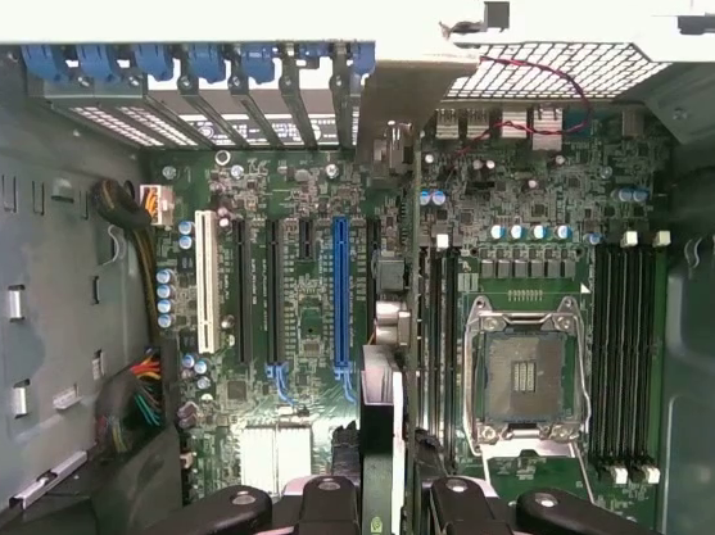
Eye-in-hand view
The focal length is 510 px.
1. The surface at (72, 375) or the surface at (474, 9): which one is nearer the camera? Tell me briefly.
The surface at (474, 9) is in front.
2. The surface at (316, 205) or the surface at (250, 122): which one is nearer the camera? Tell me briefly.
The surface at (250, 122) is in front.
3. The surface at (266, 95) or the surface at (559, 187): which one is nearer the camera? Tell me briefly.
The surface at (266, 95) is in front.
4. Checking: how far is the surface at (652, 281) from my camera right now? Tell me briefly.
12.4 in from the camera.
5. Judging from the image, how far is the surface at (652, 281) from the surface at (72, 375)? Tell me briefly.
About 13.1 in, straight-line.
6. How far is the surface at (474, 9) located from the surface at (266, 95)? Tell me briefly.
Around 3.6 in, point to point.
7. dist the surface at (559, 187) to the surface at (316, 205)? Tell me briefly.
It's about 6.0 in.
